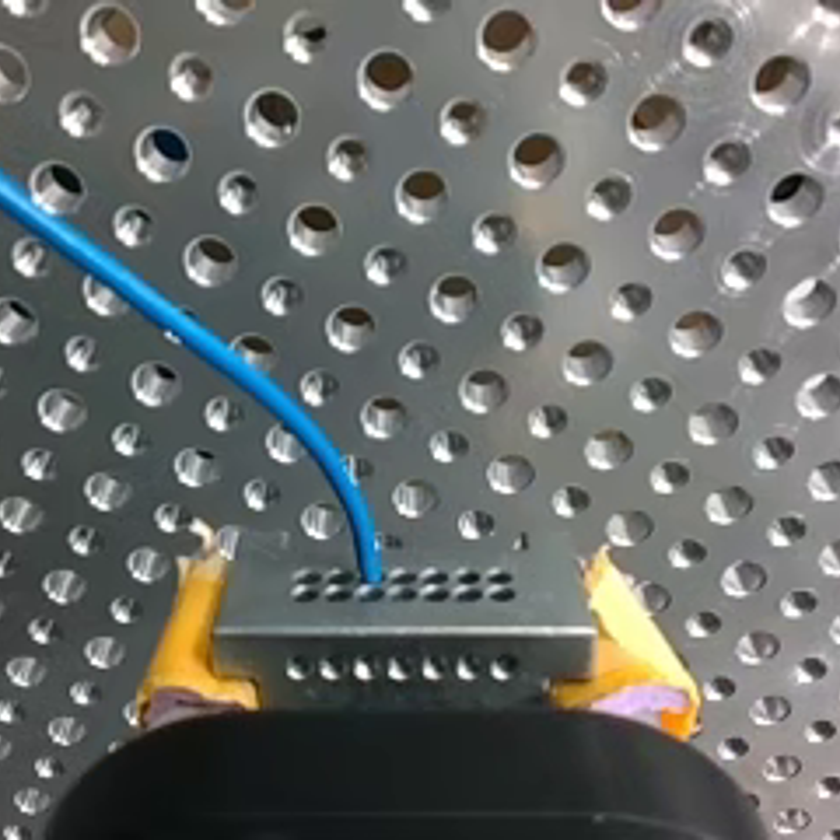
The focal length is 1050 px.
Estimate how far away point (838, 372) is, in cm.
19.8
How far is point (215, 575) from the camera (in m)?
0.131
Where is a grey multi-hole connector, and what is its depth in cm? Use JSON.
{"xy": [449, 638], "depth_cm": 11.3}
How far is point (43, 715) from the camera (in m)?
0.252
